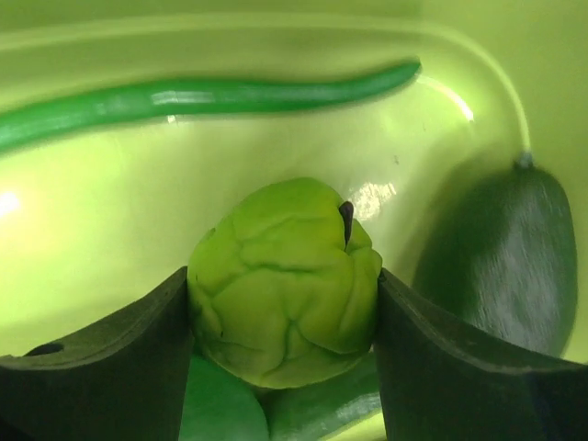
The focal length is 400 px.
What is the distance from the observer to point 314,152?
159 mm

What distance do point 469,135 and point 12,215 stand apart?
0.611 feet

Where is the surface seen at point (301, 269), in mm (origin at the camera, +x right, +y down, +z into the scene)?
(2, 13, 107)

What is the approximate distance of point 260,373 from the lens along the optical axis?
0.373 feet

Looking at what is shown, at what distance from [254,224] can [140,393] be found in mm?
52

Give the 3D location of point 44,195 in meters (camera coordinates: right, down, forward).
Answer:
(-0.099, -0.010, 0.156)

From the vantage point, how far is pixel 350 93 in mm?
147

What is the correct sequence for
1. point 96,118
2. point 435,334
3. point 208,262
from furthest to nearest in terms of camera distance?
point 96,118 > point 208,262 > point 435,334

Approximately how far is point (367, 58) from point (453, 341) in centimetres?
10.3

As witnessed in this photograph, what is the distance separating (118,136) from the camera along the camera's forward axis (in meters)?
0.150

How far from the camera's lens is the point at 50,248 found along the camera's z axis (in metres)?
0.164

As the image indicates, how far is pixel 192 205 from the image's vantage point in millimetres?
162

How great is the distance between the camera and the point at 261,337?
4.24 inches

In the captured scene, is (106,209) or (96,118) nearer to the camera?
(96,118)

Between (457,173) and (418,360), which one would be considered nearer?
(418,360)

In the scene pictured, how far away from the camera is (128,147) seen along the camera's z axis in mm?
152
